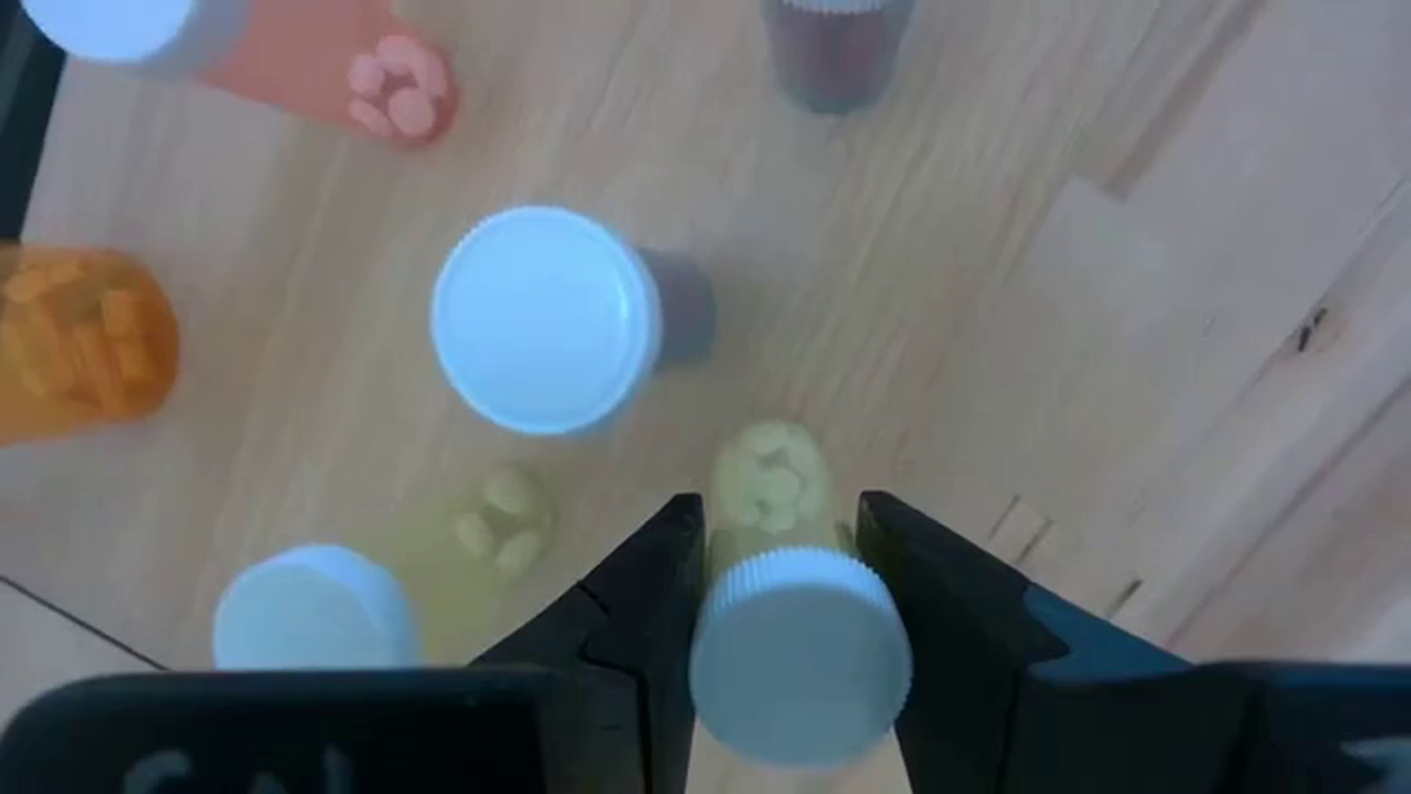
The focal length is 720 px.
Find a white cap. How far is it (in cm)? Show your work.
Pixel: (801, 653)
Edge pixels: (691, 657), (909, 657)
Size in pixels = 909 - 691 = 218 px
Real size ≈ 2.3 cm
Distance = focal length * real size / size in pixels = 720 * 2.3 / 218 = 7.6 cm
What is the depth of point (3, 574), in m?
0.17
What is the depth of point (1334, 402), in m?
0.16
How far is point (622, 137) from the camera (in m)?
0.13
